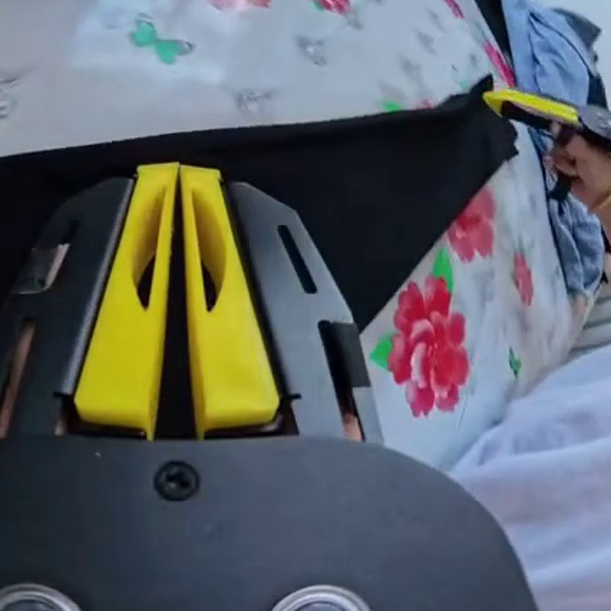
the spot at pixel (x=278, y=111) camera range: 331mm
viewer distance to the spot at pixel (x=492, y=5): 951mm
the spot at pixel (x=191, y=126) ↔ the spot at pixel (x=420, y=273) distance: 283mm
Euclidean the spot at pixel (x=492, y=5)–the spot at pixel (x=514, y=230): 819mm
